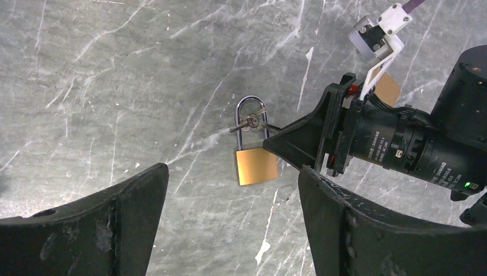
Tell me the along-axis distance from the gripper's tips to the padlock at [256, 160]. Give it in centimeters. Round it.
Roughly 10 cm.
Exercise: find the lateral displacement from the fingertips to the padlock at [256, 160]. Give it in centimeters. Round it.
Right by 2 cm.
